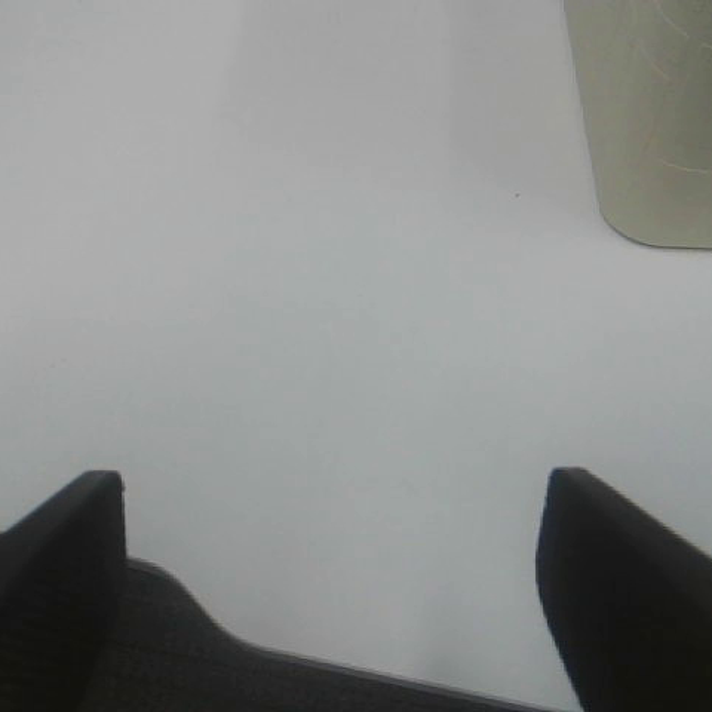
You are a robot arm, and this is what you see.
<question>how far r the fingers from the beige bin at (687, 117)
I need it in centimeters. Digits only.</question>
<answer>30.5</answer>
